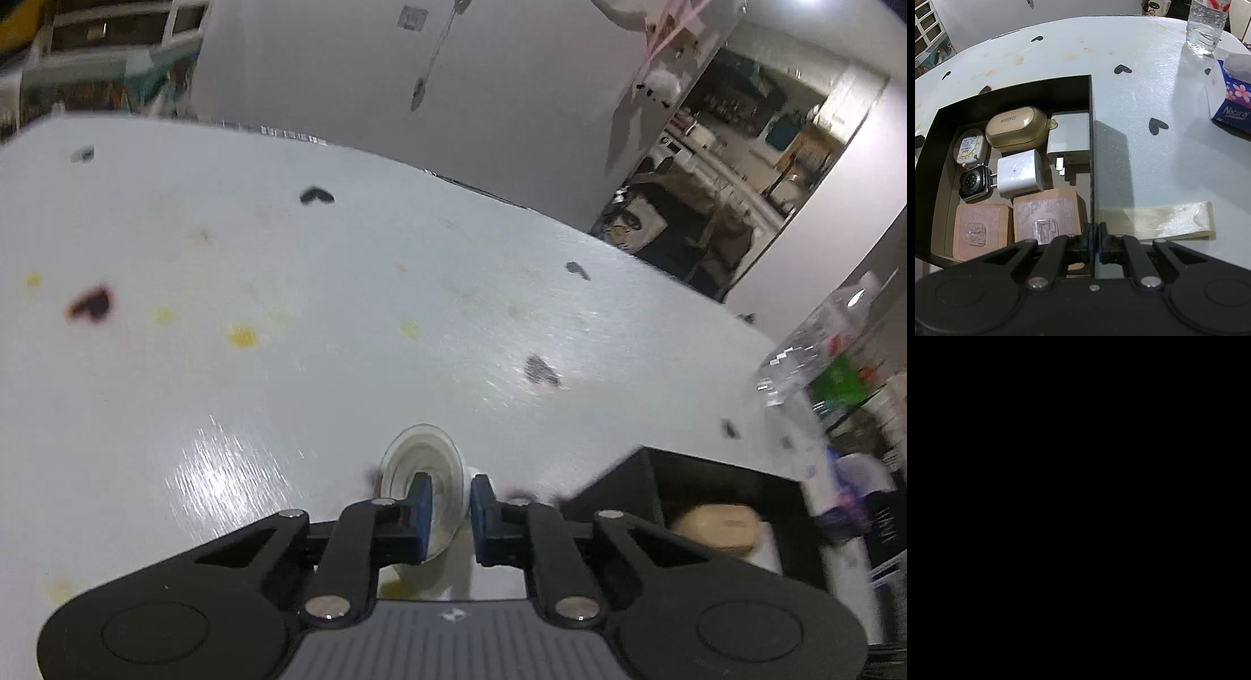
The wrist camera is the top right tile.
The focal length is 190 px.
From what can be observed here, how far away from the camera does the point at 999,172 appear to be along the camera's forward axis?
17.6 centimetres

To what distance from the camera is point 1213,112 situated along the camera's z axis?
19.3cm

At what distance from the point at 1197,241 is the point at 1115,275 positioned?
0.281ft

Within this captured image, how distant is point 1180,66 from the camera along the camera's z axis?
253 millimetres

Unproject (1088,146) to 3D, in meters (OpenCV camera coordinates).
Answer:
(0.005, -0.020, 0.175)

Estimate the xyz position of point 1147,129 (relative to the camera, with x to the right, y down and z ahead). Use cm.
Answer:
(7.4, -4.6, 20.9)

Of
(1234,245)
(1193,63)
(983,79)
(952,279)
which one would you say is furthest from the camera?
(983,79)

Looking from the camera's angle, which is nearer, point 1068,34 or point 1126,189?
point 1126,189

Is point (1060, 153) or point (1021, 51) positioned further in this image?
point (1021, 51)

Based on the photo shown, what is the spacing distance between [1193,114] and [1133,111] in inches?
3.12

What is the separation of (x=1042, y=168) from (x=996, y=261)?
0.132m

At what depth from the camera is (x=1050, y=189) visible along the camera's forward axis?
0.174 meters

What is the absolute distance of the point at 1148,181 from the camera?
7.20 inches

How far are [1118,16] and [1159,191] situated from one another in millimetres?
433

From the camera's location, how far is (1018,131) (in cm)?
17.8

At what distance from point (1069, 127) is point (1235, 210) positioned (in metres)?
0.197

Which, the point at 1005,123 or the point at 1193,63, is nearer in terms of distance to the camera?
the point at 1005,123

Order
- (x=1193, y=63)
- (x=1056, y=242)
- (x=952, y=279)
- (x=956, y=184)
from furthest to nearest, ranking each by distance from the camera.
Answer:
1. (x=1193, y=63)
2. (x=956, y=184)
3. (x=1056, y=242)
4. (x=952, y=279)

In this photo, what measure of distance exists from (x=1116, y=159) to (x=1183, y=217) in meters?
0.090

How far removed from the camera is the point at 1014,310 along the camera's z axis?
0.129 ft

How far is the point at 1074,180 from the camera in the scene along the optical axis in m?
0.191

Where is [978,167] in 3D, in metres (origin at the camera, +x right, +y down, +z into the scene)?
(-0.122, -0.002, 0.202)

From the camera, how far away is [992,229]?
0.165 metres
